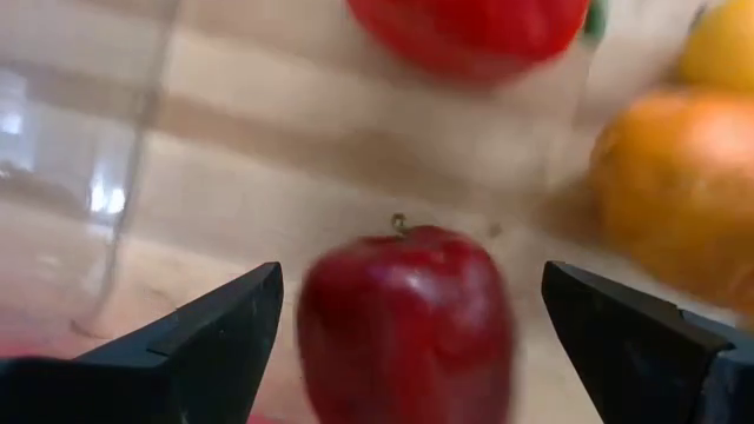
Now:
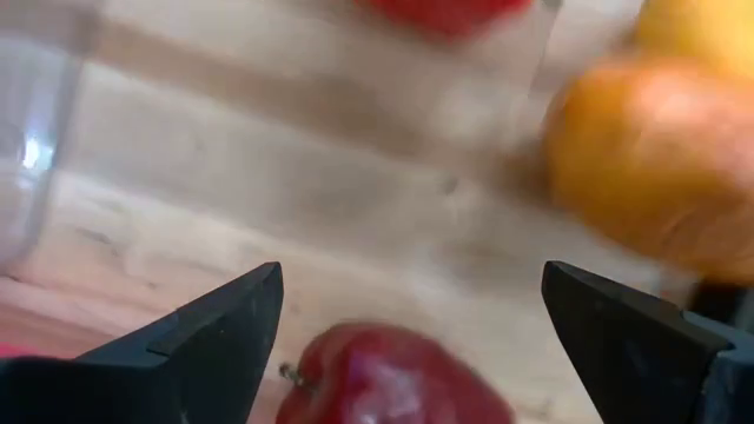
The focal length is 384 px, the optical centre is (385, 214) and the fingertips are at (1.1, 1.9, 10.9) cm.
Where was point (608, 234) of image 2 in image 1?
[668, 282]
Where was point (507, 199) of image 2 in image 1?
[555, 243]
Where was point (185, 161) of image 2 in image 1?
[234, 219]
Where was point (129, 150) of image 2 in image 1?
[184, 211]
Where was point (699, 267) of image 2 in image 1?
out of view
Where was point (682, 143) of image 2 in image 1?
[747, 180]
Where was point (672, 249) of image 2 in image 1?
[748, 297]
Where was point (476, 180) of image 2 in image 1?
[521, 224]
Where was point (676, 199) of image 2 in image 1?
[746, 245]
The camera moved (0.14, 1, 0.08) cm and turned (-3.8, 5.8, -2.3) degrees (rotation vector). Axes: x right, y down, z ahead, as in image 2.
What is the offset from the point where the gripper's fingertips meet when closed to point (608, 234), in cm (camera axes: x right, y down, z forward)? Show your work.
Same point in image 1: (668, 282)
Lens distortion: small
With the camera's turn undone = (668, 282) rotated by (3.8, -5.8, 2.3) degrees = (607, 262)
Shift in y = 262 − 234 = 28 px
Pixels from centre = 262 − 214 = 48 px
Depth = (focal length × move down − pixels from centre × move ahead) ÷ shift = (384 × 1 − 48 × 0.08) ÷ 28 = (384 − 3.84) ÷ 28 = 380.16 ÷ 28 = 13.6 cm
Right of the camera = (x − centre x) × depth ÷ focal length = (608 − 385) × 13.6 ÷ 384 = 7.9 cm
Down from the camera = (y − centre y) × depth ÷ focal length = (234 − 214) × 13.6 ÷ 384 = 0.7 cm
From the fingertips = (right, down, depth) − fingertips = (7.9, 0.7, 13.6) − (1.1, 1.9, 10.9) = (6.8, -1.2, 2.7) cm
Is that point where the fingertips would close? no
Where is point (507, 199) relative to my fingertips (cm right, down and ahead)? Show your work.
Same point in image 1: (555, 243)
Lens distortion: small
With the camera's turn undone = (555, 243) rotated by (3.8, -5.8, 2.3) degrees = (509, 223)
Shift in y = 223 − 199 = 24 px
Pixels from centre = 223 − 214 = 9 px
Depth = (focal length × move down − pixels from centre × move ahead) ÷ shift = (384 × 1 − 9 × 0.08) ÷ 24 = (384 − 0.72) ÷ 24 = 383.28 ÷ 24 = 16.0 cm
Right of the camera = (x − centre x) × depth ÷ focal length = (507 − 385) × 16.0 ÷ 384 = 5.1 cm
Down from the camera = (y − centre y) × depth ÷ focal length = (199 − 214) × 16.0 ÷ 384 = -0.6 cm
From the fingertips = (right, down, depth) − fingertips = (5.1, -0.6, 16.0) − (1.1, 1.9, 10.9) = (4.0, -2.5, 5.1) cm
Is that point where the fingertips would close? no
